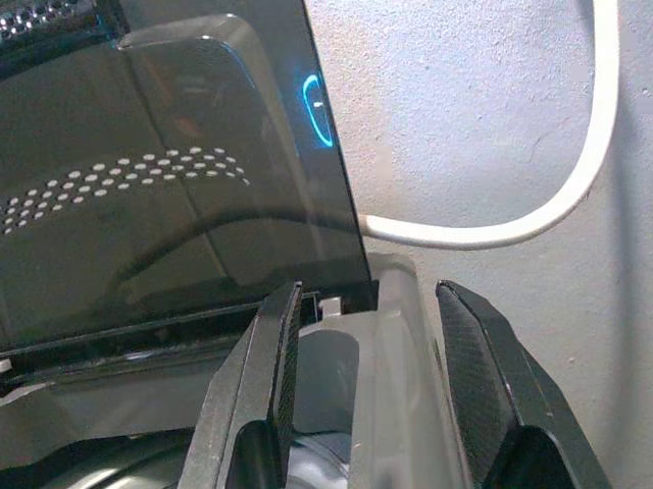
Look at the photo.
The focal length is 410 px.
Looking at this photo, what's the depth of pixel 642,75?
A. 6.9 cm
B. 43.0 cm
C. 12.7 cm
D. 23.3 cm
B.

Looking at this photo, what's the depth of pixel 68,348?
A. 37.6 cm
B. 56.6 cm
A.

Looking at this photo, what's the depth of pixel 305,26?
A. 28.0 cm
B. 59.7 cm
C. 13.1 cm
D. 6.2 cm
A.

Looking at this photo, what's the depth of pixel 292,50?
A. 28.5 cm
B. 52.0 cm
A.

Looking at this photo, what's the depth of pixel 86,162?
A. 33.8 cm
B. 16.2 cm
A.

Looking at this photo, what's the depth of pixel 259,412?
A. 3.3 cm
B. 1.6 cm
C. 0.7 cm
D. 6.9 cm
D.

